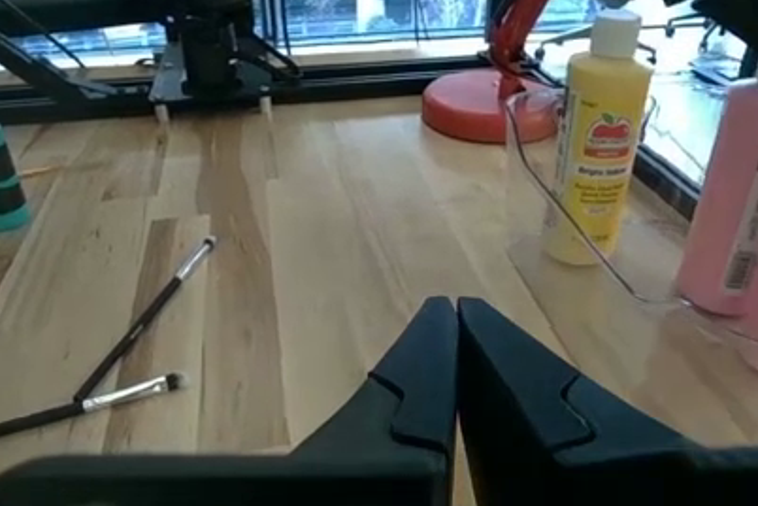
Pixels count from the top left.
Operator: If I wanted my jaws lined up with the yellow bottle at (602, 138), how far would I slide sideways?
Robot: right: 10.9 cm
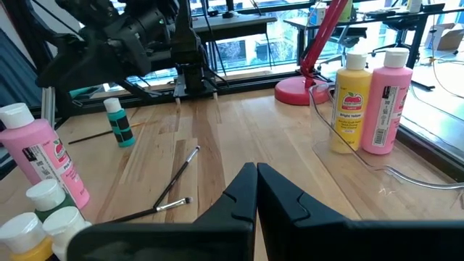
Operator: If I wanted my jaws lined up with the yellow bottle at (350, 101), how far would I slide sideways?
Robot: right: 16.1 cm
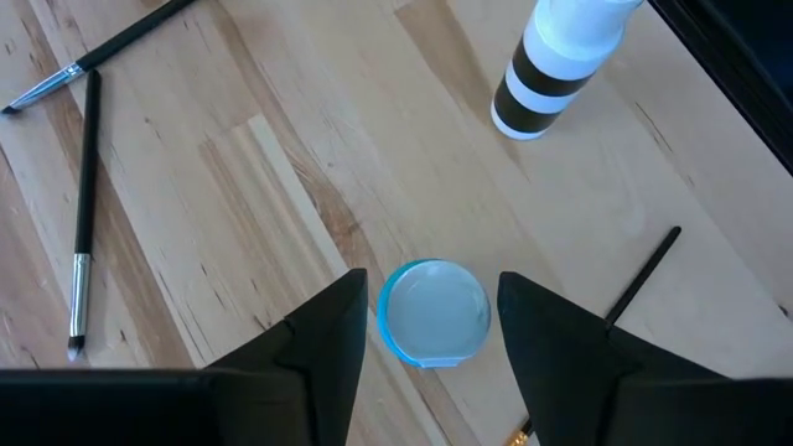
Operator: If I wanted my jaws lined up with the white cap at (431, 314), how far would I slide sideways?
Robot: left: 0.2 cm
